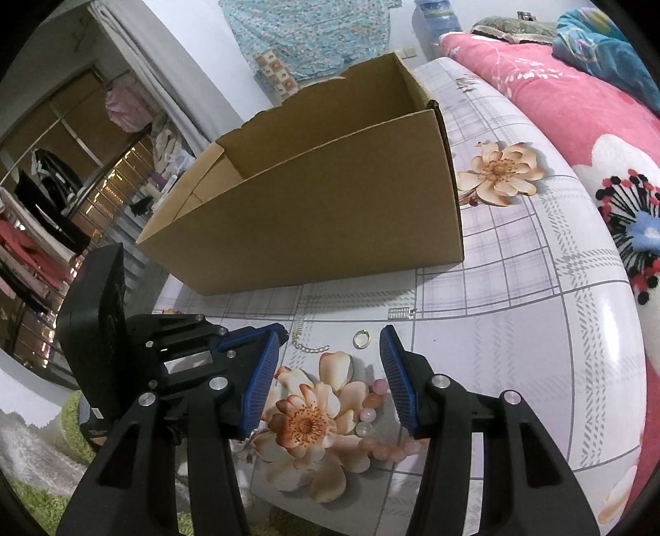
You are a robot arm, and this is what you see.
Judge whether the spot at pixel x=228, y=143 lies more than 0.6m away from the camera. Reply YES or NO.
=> NO
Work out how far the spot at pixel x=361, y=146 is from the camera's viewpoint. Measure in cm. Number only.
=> 10.0
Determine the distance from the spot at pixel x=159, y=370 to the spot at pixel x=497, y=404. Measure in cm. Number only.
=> 17.2
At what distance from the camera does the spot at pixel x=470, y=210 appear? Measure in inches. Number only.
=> 6.8
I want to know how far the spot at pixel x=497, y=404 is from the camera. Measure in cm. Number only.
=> 6.0
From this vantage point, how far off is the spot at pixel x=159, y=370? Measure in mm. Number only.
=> 123
